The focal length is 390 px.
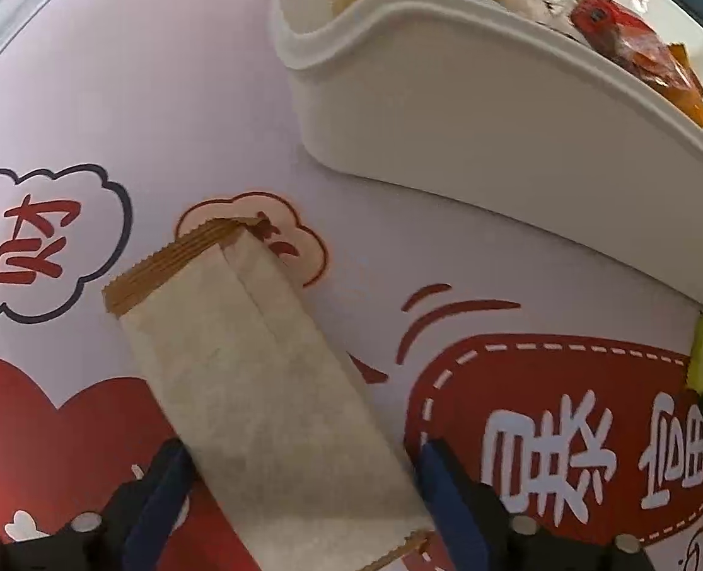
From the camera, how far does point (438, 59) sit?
82mm

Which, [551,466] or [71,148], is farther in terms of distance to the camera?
[71,148]

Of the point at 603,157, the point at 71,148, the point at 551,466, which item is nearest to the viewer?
the point at 603,157

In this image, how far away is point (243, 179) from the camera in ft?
0.473

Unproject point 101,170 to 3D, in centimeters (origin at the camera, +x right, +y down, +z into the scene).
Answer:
(-10.7, -5.6, 14.1)

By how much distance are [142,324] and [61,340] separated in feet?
0.132

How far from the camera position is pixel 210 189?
0.142 m

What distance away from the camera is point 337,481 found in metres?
0.102

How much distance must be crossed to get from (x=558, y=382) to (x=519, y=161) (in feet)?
0.270

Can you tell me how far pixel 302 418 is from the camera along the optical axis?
10.8cm

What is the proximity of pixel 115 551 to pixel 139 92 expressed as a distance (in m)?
0.195

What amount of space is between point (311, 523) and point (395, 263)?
9.2cm

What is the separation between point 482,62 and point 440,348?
9.1 cm

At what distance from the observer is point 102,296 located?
0.122m

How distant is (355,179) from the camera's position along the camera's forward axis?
5.89 inches

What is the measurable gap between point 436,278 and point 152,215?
0.110m

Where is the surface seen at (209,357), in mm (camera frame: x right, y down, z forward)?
(-43, 21, 112)

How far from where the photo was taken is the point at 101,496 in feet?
0.323

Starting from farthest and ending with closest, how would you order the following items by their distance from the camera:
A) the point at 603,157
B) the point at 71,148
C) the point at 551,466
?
the point at 71,148, the point at 551,466, the point at 603,157

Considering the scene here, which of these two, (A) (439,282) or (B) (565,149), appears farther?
(A) (439,282)

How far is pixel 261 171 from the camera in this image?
0.480ft

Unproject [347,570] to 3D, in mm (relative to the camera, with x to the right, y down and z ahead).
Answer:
(1, 84, 93)
